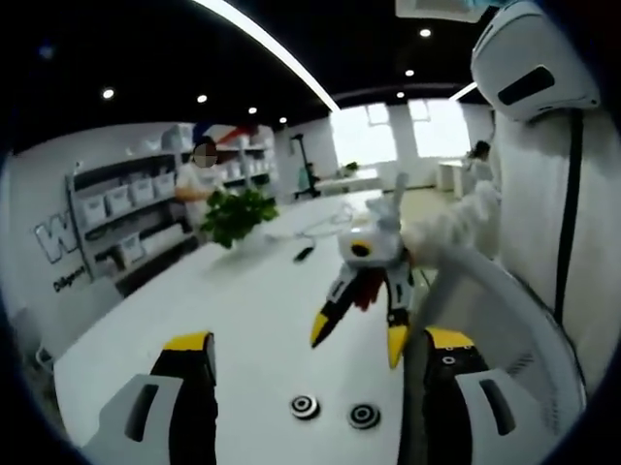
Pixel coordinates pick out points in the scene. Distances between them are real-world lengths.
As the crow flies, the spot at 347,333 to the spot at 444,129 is 557.7 cm.
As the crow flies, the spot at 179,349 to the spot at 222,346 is 39.1 cm.
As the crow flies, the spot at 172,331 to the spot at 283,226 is 93.5 cm.
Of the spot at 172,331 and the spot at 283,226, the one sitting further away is the spot at 283,226.
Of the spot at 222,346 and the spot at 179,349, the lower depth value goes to the spot at 179,349.
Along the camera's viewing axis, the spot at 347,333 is 37.1 cm out.
